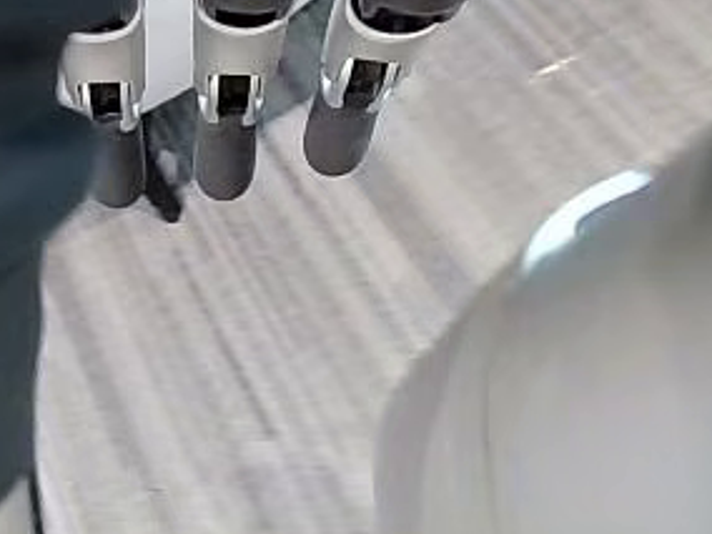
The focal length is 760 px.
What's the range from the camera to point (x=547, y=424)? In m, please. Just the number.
0.213
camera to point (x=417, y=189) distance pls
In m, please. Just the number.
0.665
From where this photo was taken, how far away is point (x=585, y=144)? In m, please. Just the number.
0.635
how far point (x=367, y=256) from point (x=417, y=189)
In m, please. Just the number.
0.071
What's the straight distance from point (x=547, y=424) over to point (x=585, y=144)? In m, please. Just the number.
0.461
